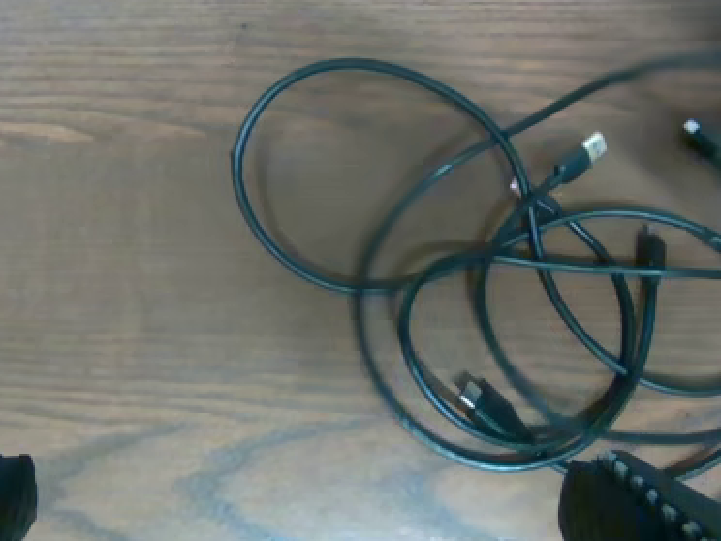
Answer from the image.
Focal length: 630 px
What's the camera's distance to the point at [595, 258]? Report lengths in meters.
I'd estimate 0.379 meters.
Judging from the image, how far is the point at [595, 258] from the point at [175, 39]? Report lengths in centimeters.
Looks like 30.4 centimeters.
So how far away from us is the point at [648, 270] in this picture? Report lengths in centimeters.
It's 37.4 centimeters away.
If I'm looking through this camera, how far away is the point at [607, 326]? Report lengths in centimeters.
36.8 centimeters or so.
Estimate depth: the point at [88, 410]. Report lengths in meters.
Maybe 0.345 meters.
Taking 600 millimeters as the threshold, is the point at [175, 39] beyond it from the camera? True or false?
False
